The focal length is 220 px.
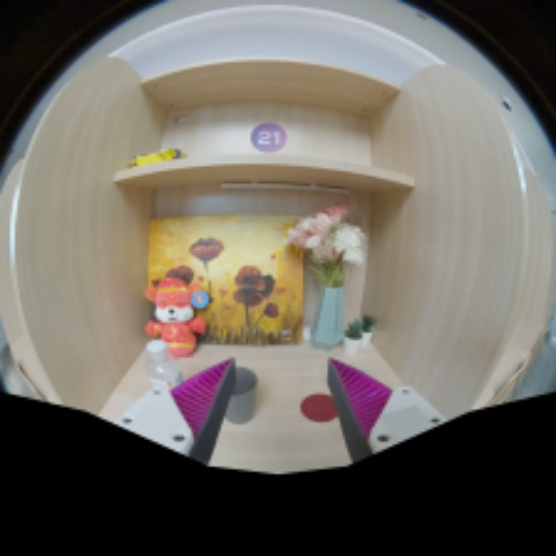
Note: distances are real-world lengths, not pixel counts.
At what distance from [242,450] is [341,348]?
454 mm

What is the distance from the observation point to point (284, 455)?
11.29 inches

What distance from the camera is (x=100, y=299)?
372 mm

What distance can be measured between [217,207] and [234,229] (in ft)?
0.349

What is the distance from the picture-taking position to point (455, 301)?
311 mm

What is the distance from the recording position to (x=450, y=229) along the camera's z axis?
32.1 centimetres

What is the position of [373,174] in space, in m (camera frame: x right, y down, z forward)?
(0.212, -0.229, 0.414)

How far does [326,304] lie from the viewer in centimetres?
59.7

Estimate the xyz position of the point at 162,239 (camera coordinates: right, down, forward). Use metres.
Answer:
(-0.371, -0.121, 0.617)

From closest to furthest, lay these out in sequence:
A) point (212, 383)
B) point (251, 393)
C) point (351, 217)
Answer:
point (212, 383) < point (251, 393) < point (351, 217)

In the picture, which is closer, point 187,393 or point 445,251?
point 187,393

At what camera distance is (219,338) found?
0.641 m

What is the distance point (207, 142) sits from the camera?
588 mm

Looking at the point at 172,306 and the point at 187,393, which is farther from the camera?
the point at 172,306

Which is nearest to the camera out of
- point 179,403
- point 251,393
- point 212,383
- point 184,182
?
point 179,403

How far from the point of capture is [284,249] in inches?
25.35

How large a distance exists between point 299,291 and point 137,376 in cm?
53.7

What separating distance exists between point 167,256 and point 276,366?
46.7 centimetres

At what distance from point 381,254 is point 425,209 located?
0.250 m

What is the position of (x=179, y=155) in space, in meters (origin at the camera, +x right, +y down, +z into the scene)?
(-0.253, -0.313, 0.450)

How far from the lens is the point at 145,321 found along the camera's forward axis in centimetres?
59.4

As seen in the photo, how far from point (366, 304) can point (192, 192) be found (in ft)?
2.331

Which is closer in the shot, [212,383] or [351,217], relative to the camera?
[212,383]
